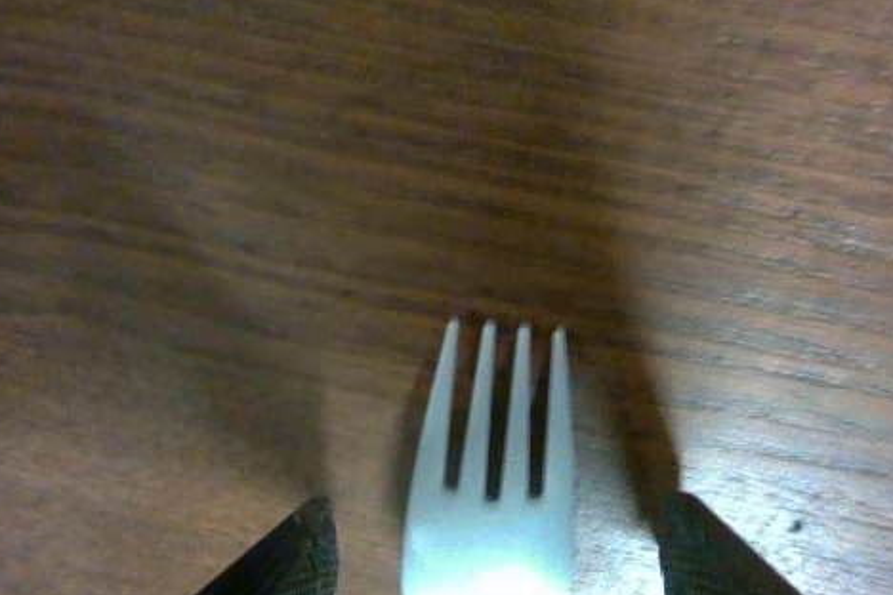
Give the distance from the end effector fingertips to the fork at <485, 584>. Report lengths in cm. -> 0.8 cm.
